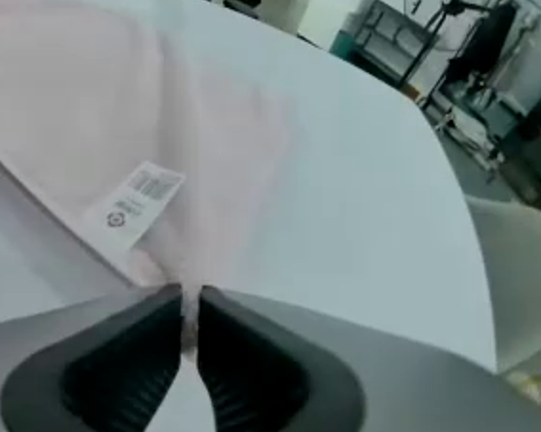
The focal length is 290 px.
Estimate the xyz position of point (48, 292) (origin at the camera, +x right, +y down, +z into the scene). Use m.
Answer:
(-0.119, 0.049, 0.131)

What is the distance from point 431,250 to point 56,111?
37.8 centimetres

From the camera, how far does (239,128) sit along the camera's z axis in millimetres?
282

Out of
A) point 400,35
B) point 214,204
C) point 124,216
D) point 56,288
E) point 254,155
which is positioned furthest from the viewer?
point 400,35

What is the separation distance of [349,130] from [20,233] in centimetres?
37.3

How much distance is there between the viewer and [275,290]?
0.665ft

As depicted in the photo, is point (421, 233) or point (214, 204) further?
point (421, 233)

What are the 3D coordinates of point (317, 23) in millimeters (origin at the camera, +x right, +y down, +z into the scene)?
(613, -2036, 2754)

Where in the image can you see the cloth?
[75,90]

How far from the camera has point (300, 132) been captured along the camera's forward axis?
323 millimetres

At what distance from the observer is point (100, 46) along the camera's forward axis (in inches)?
10.22

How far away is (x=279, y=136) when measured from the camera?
0.30 metres

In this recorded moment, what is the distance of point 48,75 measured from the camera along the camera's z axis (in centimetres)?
18.6

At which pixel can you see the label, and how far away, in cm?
(143, 196), 17.1 cm

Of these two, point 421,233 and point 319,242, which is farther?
point 421,233

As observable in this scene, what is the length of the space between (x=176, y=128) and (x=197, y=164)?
4.5 cm

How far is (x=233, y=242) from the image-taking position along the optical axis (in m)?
0.21

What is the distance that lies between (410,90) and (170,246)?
343.2 cm

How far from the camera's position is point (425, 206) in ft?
1.14
